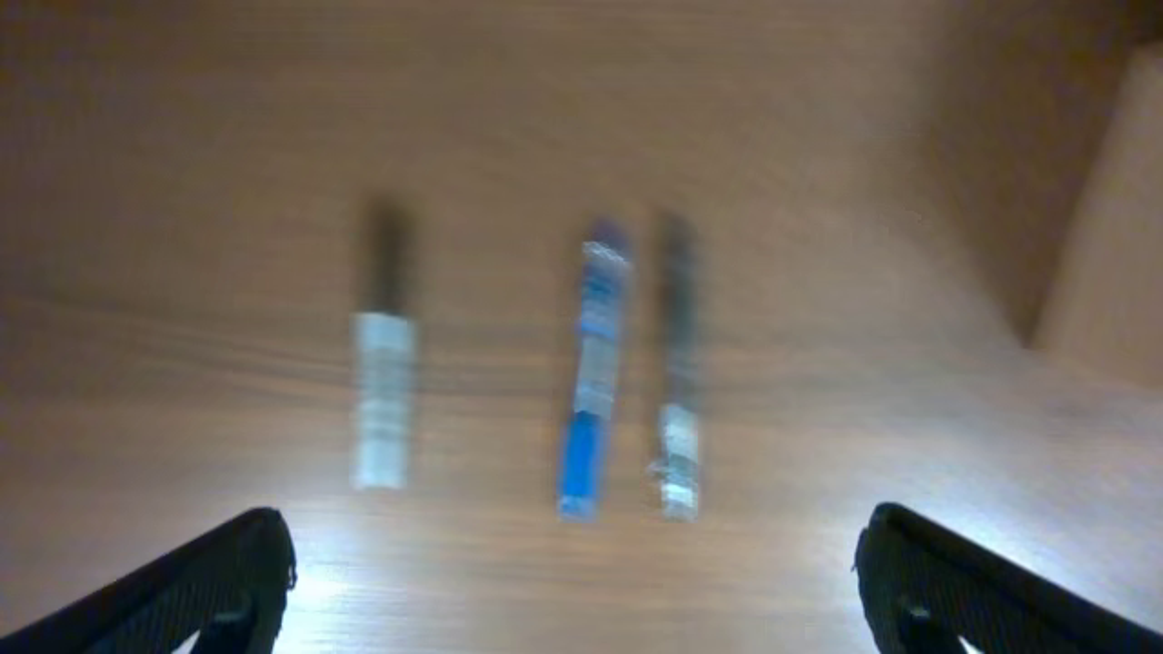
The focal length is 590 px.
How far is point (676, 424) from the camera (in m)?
0.291
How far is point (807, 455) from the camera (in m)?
0.289
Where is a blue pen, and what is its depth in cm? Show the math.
Location: (607, 253)
Edges: (579, 521), (610, 224)
Size in pixels = √((610 - 579)² + (521 - 224)²) = 299 px
Physical size ≈ 15.0 cm
Depth = focal length × physical size / size in pixels = 590 × 15.0 / 299 = 29.6 cm
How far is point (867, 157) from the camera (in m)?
0.268
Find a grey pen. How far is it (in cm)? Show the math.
Location: (676, 469)
Edges: (677, 217), (677, 518)
Size in pixels = 518 - 217 = 301 px
Physical size ≈ 15.0 cm
Depth = focal length × physical size / size in pixels = 590 × 15.0 / 301 = 29.4 cm
